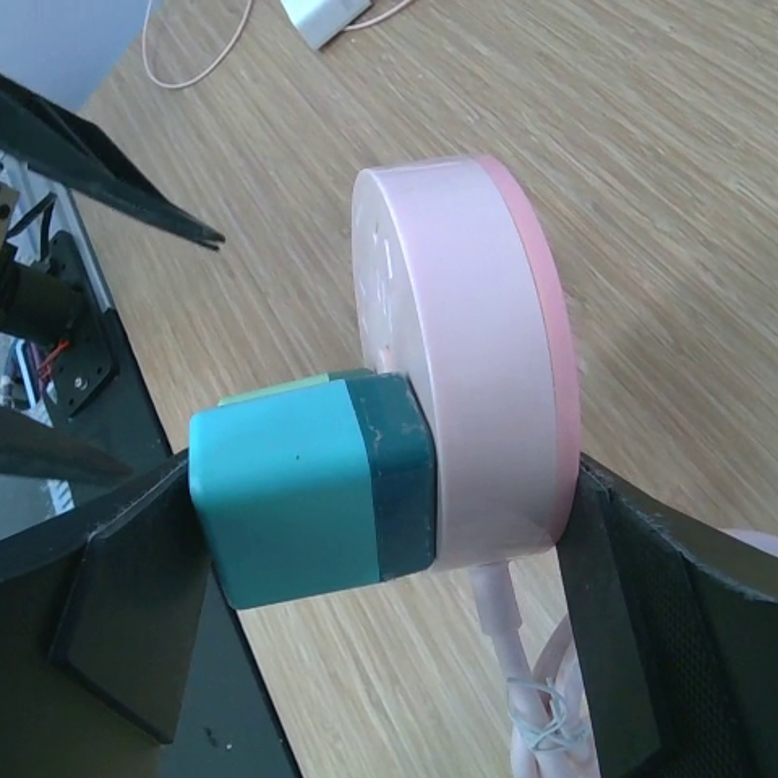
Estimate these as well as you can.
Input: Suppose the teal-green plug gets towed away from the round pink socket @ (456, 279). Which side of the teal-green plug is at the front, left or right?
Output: left
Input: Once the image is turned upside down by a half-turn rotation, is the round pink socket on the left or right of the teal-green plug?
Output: left
